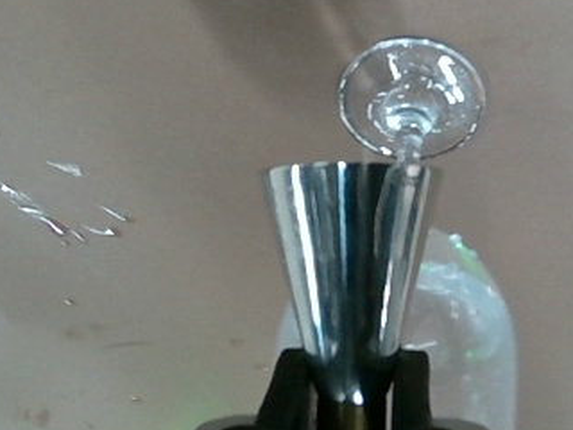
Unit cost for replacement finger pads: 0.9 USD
From the camera, how far is the jigger near x=350, y=246 in m?
Answer:
Roughly 0.14 m.
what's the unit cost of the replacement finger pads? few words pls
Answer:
0.9 USD each
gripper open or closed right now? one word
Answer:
Closed
Check whether point x=147, y=171 lies at a greater depth than point x=194, y=382. Yes or no?
Answer:
No.
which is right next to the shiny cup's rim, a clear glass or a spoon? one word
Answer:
Glass
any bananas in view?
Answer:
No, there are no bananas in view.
